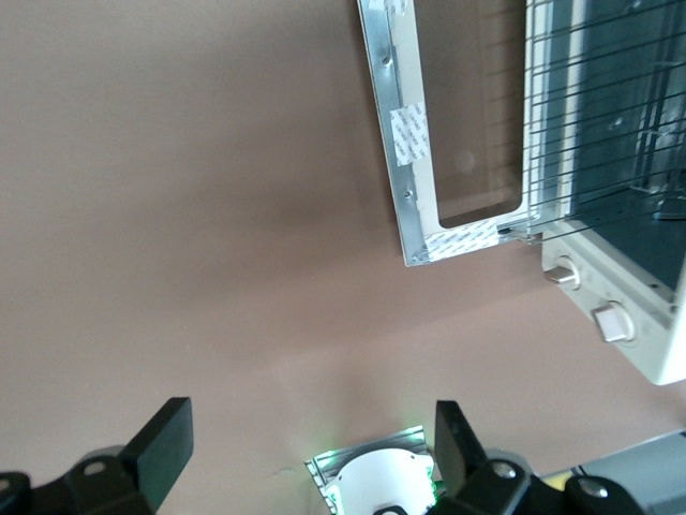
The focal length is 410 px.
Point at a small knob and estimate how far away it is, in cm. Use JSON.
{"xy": [613, 321], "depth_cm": 35.6}
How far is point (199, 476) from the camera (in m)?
0.628
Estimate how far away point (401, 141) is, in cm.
36.0
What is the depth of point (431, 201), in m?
0.403
